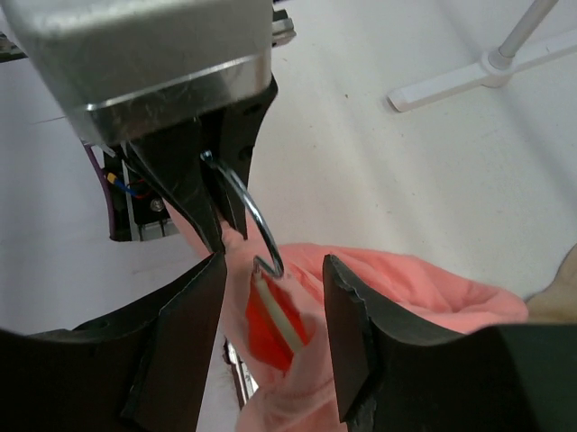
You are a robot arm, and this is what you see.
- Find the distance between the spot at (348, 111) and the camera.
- About 538 mm.
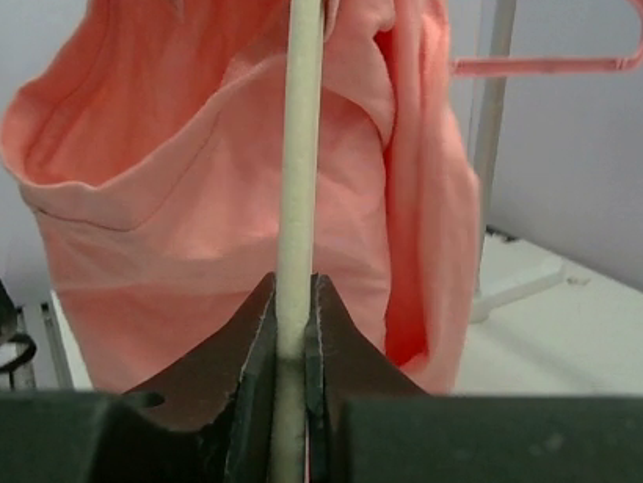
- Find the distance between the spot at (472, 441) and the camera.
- About 32 mm.
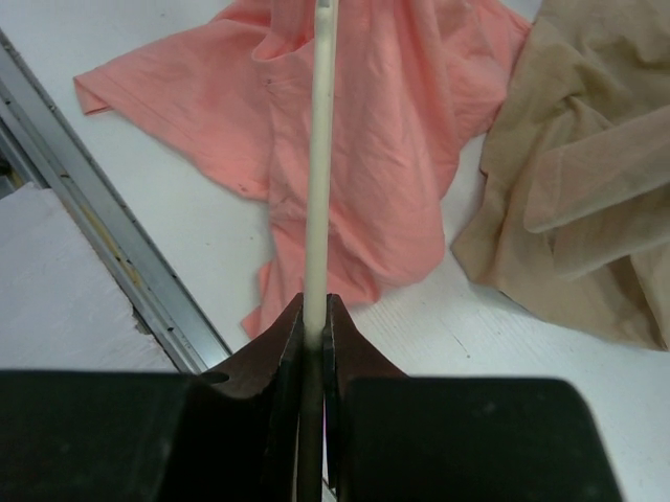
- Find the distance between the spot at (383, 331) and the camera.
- About 351 mm.
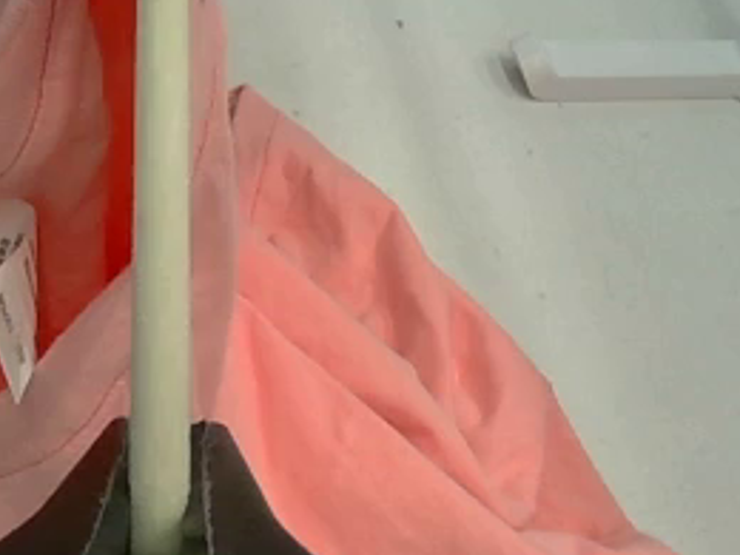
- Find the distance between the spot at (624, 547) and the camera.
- About 452 mm.
